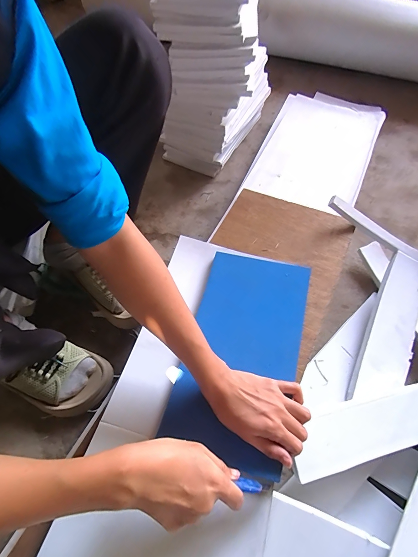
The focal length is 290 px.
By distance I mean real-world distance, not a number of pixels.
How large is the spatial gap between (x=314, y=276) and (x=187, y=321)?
0.26m

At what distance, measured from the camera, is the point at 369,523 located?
387 mm

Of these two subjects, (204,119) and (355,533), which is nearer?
(355,533)

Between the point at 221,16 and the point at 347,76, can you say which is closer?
the point at 221,16

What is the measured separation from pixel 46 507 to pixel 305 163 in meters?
0.69

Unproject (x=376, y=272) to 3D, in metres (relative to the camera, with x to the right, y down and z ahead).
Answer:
(0.323, -0.012, 0.565)

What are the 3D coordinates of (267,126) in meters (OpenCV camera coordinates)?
(0.162, -0.423, 0.815)

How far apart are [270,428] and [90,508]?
0.607 ft

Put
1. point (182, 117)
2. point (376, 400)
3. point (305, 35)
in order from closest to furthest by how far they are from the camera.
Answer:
point (376, 400)
point (182, 117)
point (305, 35)

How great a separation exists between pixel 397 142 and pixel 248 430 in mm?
843

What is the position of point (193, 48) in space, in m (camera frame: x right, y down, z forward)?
(-0.029, -0.423, 0.538)

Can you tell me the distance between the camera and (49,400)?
1.474 feet

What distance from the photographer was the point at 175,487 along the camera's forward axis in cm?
26.0

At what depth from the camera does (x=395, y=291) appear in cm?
52.0

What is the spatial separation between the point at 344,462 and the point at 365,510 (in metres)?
0.09

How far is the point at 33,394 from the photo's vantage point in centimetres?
45.1

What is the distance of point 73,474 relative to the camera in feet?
0.79

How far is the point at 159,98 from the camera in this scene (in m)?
0.35

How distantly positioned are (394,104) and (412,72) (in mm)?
95

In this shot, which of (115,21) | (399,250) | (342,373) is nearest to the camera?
(115,21)

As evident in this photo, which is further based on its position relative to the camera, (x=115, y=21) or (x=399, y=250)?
(x=399, y=250)

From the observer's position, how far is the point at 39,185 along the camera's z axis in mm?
228

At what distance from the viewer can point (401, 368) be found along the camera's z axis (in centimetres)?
46.0
